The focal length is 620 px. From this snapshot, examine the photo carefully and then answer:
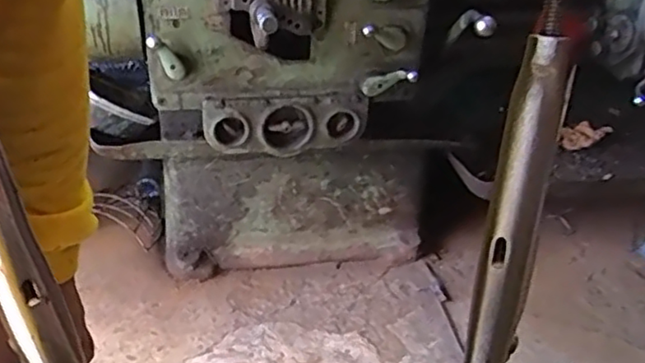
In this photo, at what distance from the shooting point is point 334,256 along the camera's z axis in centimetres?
160.6

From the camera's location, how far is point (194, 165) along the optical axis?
4.697ft

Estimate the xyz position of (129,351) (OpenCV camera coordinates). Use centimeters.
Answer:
(-42.0, 37.1, 132.8)

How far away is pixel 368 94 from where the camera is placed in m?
1.296

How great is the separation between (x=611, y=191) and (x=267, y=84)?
92.5 cm

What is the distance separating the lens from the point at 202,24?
46.18 inches

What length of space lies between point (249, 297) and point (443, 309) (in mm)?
465

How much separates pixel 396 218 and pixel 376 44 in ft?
1.783

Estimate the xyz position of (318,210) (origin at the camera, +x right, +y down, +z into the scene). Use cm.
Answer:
(-1.1, 7.4, 156.9)

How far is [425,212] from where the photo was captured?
1.677 m

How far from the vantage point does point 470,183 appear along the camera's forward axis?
1.525 metres

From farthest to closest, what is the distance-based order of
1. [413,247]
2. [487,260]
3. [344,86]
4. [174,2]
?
[413,247]
[344,86]
[174,2]
[487,260]

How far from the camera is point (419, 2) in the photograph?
1202 mm

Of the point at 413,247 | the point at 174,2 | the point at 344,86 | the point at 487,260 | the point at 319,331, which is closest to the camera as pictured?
the point at 487,260

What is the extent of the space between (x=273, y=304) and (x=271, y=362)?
172 millimetres

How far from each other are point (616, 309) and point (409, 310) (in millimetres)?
503

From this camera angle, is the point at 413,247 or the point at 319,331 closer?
the point at 319,331

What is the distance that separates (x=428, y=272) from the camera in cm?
158.7

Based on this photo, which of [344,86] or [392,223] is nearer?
[344,86]

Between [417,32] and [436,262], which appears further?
[436,262]

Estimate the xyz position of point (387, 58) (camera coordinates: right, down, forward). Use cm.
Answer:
(12.9, -24.6, 126.2)

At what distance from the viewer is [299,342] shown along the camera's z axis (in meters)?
1.389

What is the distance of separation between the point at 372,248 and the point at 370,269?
0.187ft
